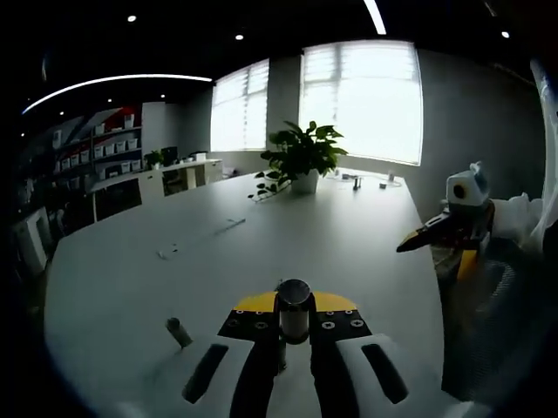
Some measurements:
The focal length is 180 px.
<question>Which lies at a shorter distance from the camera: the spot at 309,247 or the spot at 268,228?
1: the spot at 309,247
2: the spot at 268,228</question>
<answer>1: the spot at 309,247</answer>
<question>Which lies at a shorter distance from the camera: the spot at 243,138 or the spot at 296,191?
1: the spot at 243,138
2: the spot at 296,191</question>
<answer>2: the spot at 296,191</answer>
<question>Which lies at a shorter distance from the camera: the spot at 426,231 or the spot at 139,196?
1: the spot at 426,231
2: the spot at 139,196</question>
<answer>1: the spot at 426,231</answer>
